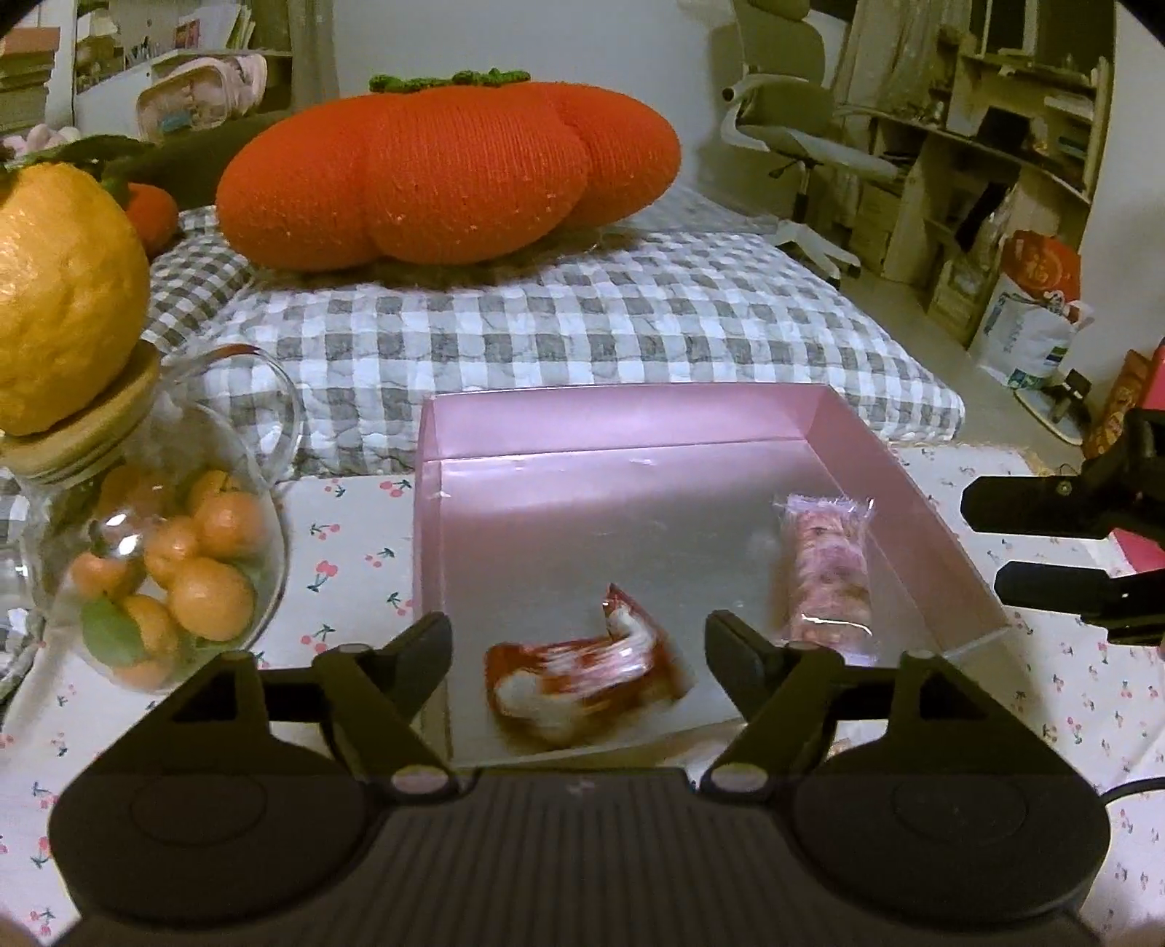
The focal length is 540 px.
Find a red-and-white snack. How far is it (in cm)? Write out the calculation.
Position in the image: (564, 692)
Edges: (500, 717), (664, 632)
Apparent size = √((664 − 500)² + (717 − 632)²) = 185 px
Physical size ≈ 6.8 cm
Distance from the camera = focal length × physical size ÷ apparent size = 540 × 6.8 ÷ 185 = 19.8 cm
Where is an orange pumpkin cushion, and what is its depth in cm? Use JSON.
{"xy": [446, 172], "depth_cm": 24.7}
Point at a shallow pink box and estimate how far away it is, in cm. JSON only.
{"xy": [547, 494], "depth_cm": 29.0}
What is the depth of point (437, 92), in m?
0.278
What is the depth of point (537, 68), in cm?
150.6
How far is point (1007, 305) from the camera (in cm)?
116.3
